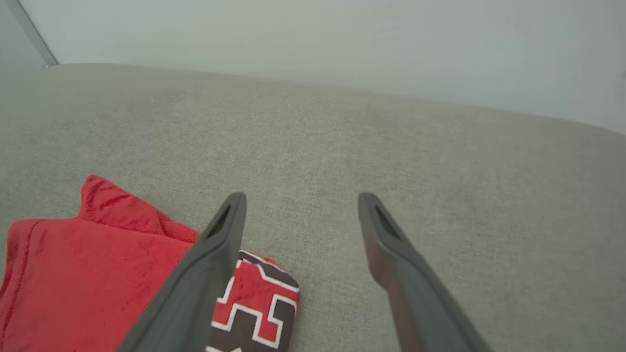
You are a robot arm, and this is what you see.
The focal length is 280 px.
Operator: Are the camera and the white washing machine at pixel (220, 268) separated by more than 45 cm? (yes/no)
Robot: I can't find the white washing machine in this picture.
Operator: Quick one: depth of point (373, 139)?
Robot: Depth: 34.2 cm.
